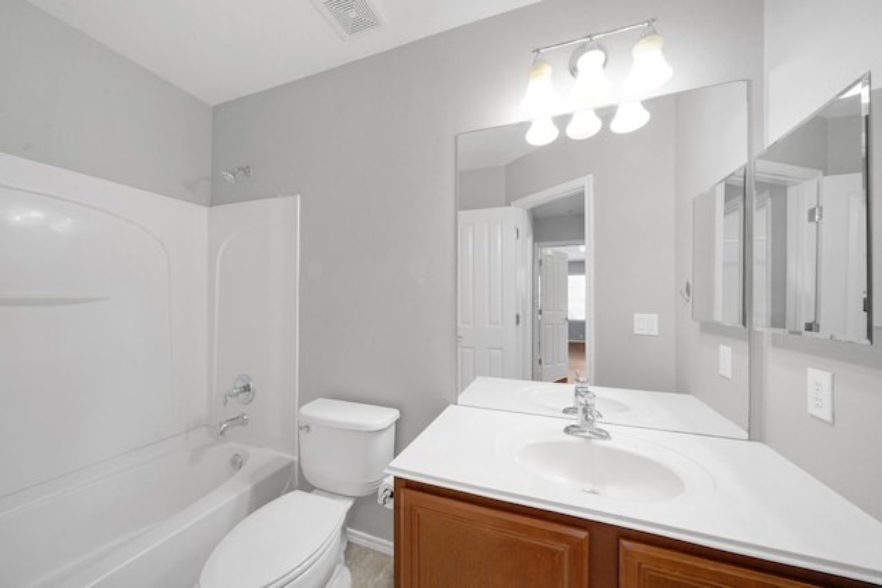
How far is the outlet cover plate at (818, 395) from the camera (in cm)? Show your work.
Endpoints: (820, 369), (820, 420)
Real span ≈ 12.5 cm
Apparent span = 420 − 369 = 51 px
Focal length ≈ 330 px
Distance from the camera = focal length × real span / apparent span = 330 × 12.5 / 51 = 80.9 cm
